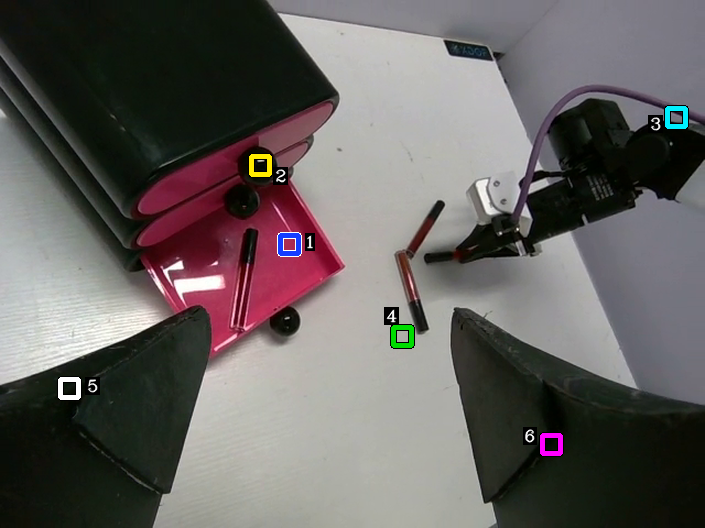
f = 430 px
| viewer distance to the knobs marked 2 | 0.32 meters |
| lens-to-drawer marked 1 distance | 0.47 meters |
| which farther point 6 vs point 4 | point 4 |
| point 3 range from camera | 0.61 meters |
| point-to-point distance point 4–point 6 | 0.44 meters |
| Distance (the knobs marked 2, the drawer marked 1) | 0.16 meters |
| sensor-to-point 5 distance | 0.08 meters |
